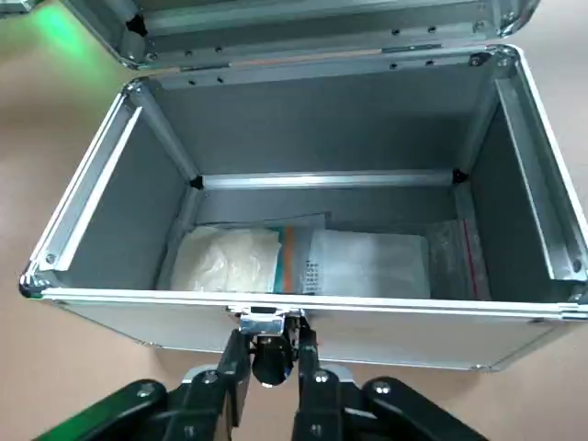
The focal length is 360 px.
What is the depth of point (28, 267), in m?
0.169
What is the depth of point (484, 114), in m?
0.231
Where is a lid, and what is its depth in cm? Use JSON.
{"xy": [152, 34], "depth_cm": 23.9}
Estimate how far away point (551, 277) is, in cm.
14.4
